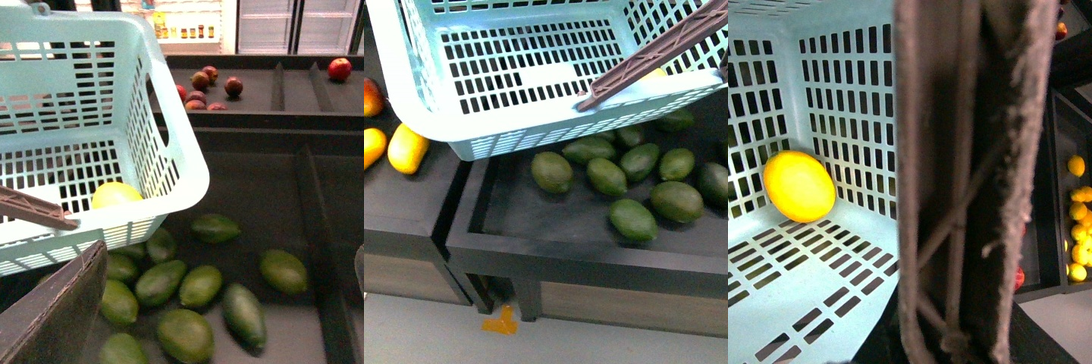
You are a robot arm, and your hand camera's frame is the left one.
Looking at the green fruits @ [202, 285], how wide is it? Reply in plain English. It's about 77 millimetres across.
